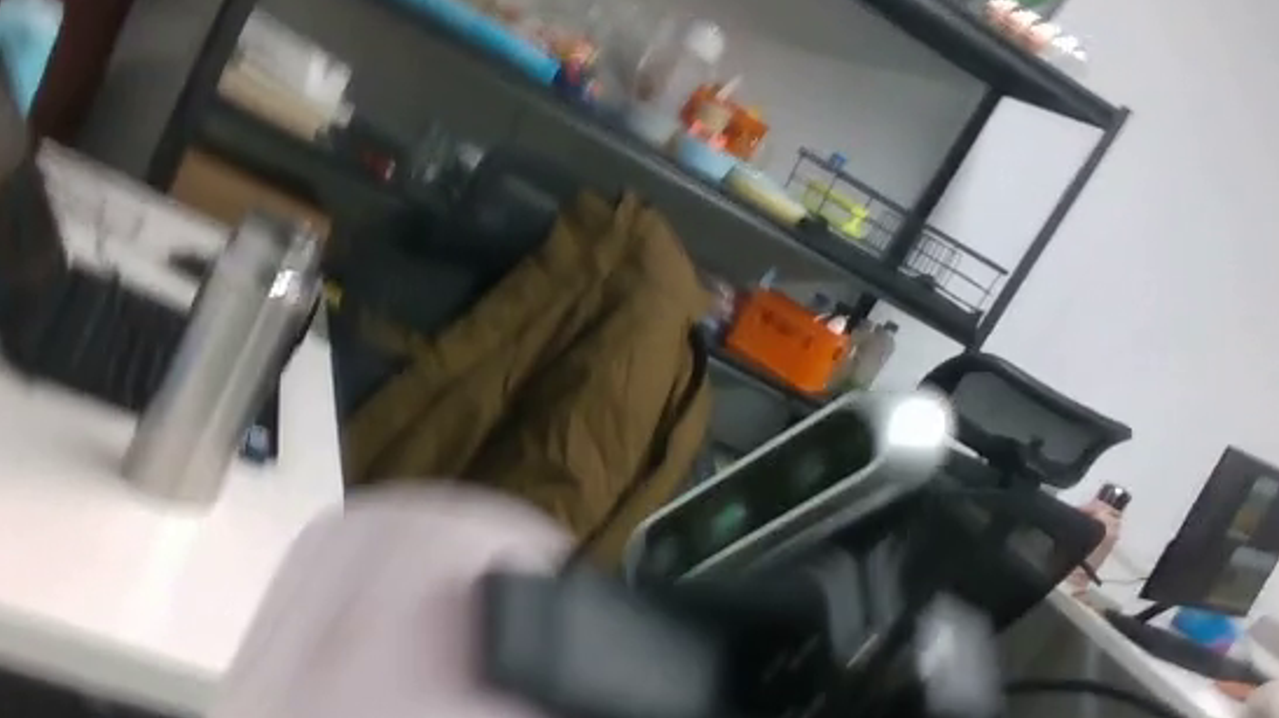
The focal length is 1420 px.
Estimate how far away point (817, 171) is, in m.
2.87
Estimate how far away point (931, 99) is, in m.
3.03
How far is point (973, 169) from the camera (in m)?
3.09
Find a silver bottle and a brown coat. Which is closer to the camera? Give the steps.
Silver bottle: at (218, 361), depth ≈ 113.0 cm
Brown coat: at (569, 373), depth ≈ 182.0 cm
Comparison: 113.0 < 182.0
Closer to the camera: silver bottle
